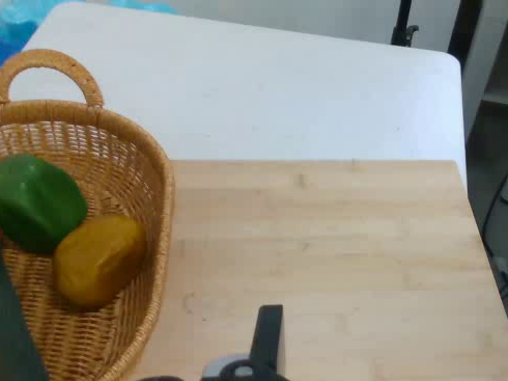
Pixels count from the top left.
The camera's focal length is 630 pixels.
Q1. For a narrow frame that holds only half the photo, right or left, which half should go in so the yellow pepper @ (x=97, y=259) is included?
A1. left

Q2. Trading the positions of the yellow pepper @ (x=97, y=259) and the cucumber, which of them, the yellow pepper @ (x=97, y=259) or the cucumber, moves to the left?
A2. the yellow pepper

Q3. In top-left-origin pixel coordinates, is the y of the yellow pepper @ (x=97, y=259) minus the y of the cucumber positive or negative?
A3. negative

